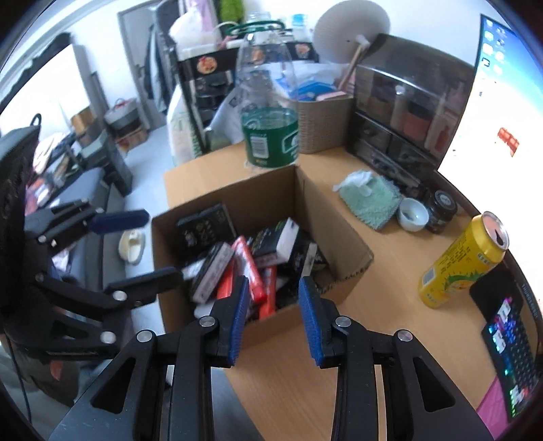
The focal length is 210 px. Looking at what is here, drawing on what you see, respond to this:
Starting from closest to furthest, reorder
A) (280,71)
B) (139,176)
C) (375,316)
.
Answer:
(280,71) < (375,316) < (139,176)

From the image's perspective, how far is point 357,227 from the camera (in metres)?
0.34

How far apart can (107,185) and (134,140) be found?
47.80 inches

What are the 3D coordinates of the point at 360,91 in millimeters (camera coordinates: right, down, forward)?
(191, -291, 344)

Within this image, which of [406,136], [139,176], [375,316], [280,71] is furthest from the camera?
[139,176]

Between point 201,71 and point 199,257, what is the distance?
41.4cm

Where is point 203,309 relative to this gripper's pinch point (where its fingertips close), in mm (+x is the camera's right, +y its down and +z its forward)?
(-65, 40, 51)

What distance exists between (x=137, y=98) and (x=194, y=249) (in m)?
2.89

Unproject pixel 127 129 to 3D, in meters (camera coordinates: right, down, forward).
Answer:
(-1.796, -1.238, 1.962)

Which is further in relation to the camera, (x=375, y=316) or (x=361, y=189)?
(x=361, y=189)

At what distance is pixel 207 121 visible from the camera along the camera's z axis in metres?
0.73

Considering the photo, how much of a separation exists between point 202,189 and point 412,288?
1.444ft

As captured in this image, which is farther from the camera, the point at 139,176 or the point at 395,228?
the point at 139,176

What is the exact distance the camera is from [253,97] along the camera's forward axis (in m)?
0.23

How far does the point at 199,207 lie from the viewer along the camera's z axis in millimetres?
243

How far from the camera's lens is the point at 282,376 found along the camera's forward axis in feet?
0.70

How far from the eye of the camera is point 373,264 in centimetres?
29.7

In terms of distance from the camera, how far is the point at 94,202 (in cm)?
97.0

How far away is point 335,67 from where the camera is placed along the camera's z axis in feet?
1.18

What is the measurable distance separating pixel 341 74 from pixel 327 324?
511mm

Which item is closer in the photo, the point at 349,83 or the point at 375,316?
the point at 375,316

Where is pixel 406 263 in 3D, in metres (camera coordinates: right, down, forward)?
(0.225, 0.058, 0.290)

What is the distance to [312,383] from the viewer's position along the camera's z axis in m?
0.20

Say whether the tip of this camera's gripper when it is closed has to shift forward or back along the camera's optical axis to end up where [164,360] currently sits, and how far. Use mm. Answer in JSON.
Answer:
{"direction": "back", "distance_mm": 67}

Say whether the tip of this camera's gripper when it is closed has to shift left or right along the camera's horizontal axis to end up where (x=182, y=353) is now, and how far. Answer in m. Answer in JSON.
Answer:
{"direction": "left", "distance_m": 0.032}

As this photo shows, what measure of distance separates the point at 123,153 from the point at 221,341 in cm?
284.5

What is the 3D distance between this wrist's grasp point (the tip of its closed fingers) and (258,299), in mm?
58
